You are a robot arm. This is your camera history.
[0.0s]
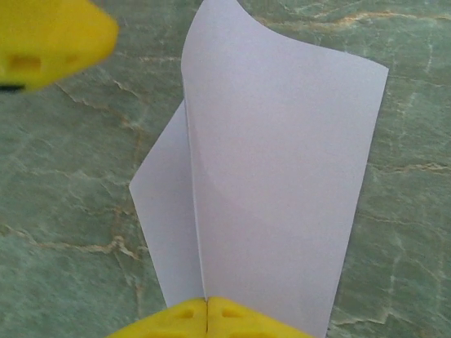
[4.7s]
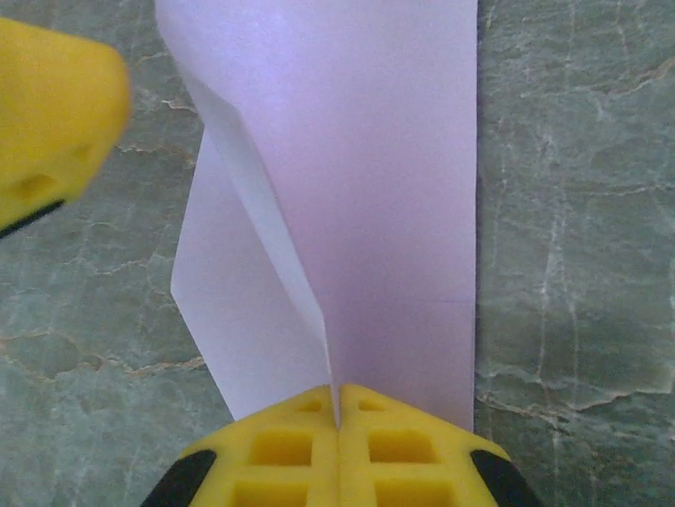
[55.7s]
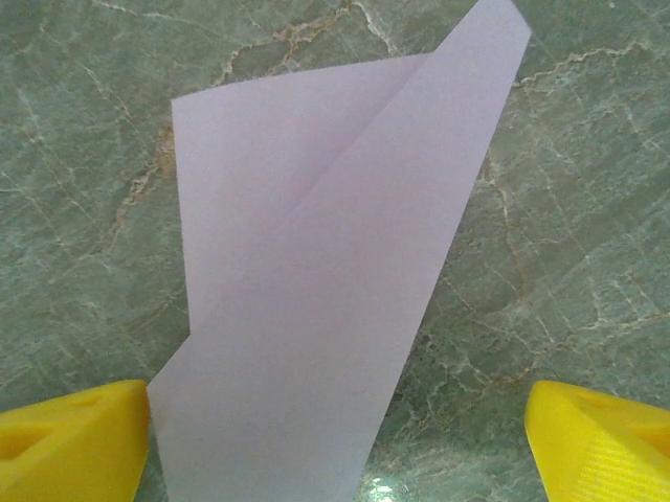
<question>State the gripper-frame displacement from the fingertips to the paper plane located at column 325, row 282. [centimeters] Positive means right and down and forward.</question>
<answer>[-0.4, -1.6, 2.6]</answer>
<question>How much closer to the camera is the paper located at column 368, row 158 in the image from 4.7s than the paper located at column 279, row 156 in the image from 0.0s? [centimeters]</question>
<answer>3.3</answer>
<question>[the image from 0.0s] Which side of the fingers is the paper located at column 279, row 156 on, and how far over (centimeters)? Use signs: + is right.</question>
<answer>3.2</answer>
